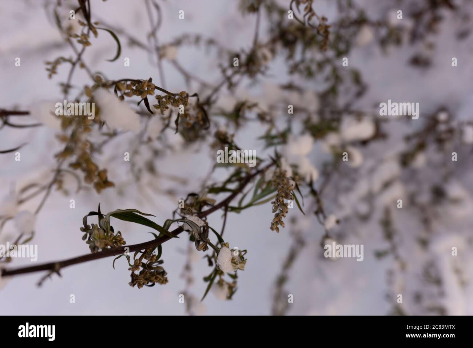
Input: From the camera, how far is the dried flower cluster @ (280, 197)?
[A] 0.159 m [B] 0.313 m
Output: A
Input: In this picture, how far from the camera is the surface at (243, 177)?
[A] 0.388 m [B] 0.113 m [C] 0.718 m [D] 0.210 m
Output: D
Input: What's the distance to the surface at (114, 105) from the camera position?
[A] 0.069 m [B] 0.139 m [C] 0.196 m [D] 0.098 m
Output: B
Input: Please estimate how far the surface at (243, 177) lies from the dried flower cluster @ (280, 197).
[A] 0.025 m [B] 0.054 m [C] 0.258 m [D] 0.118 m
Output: B
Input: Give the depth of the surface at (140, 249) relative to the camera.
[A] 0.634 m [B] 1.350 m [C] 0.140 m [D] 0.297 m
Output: C
